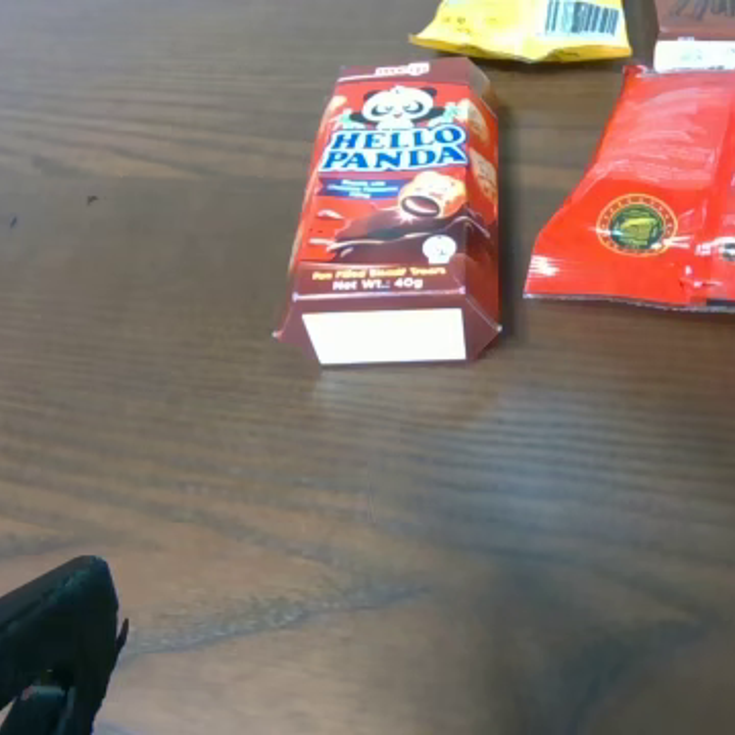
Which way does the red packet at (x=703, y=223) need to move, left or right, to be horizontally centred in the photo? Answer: left
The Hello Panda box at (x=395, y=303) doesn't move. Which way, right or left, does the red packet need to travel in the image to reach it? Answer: left
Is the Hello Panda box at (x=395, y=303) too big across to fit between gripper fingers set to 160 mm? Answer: no
